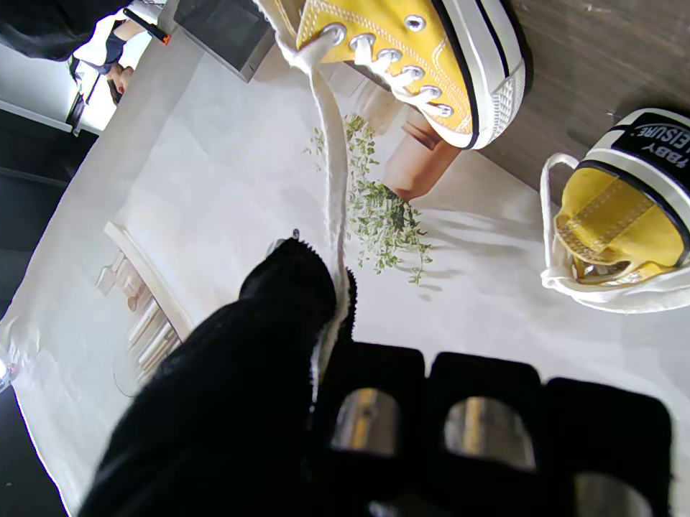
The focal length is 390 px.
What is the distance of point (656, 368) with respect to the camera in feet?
1.204

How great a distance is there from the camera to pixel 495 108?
0.211 meters

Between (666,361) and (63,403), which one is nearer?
(666,361)

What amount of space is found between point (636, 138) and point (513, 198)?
318 mm

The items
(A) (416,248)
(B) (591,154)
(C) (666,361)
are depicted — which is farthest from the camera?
(A) (416,248)

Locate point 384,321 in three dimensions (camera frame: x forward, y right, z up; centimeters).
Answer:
(54.4, 5.7, -8.9)

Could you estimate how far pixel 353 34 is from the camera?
0.163 metres

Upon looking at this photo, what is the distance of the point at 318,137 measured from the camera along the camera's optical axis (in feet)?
2.068

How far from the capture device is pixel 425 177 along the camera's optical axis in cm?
52.9

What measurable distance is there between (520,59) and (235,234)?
1.894 ft

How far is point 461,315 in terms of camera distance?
48.6cm

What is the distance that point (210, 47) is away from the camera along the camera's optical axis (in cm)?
73.7

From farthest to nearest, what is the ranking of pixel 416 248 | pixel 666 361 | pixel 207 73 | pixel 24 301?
pixel 24 301, pixel 207 73, pixel 416 248, pixel 666 361

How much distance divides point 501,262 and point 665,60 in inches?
13.63

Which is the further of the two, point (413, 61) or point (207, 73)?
point (207, 73)

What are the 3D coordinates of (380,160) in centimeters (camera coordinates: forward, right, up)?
(56.9, 5.2, 13.9)

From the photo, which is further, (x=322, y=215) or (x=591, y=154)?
(x=322, y=215)

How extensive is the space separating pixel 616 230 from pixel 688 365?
313 mm

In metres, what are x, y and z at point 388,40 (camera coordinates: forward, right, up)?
(0.167, 0.019, 0.091)

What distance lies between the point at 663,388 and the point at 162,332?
78.2 cm

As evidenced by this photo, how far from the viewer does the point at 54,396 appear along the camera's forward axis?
94.0 cm

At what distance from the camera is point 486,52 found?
0.594ft

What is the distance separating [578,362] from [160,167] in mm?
797
